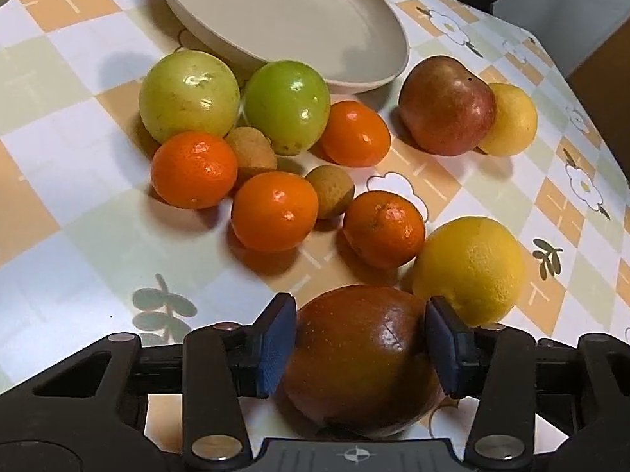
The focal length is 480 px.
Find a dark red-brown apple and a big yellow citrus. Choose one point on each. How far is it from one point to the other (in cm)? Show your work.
Dark red-brown apple: at (362, 356), depth ≈ 13.9 cm
Big yellow citrus: at (469, 267), depth ≈ 21.7 cm
Difference in the image plane ≈ 5.3 cm
Depth difference = 21.7 - 13.9 = 7.8 cm
Straight-line distance = √(difference in the image plane² + depth difference²) = √(5.3² + 7.8²) = 9.4 cm
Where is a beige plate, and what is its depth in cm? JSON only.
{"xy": [278, 4], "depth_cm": 33.5}
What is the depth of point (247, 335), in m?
0.11
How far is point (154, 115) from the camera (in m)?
0.20
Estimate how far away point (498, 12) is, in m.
1.48
